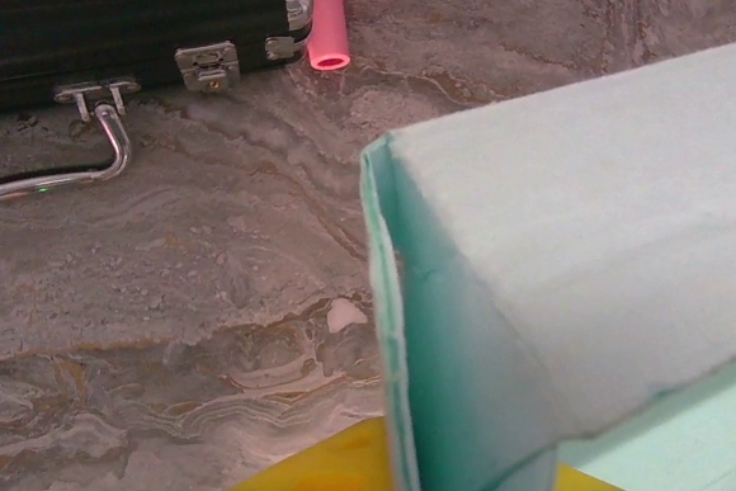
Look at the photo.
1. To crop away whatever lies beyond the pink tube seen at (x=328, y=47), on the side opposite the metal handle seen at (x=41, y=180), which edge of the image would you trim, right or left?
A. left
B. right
B
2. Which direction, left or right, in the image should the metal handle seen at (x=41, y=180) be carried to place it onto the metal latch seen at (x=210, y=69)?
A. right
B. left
A
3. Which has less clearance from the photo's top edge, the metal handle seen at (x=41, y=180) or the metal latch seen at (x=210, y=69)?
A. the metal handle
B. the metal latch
B
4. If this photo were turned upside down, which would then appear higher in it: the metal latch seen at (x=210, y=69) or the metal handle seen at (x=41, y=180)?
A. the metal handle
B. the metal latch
A
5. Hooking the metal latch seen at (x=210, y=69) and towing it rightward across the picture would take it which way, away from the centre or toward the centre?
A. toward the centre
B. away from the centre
A
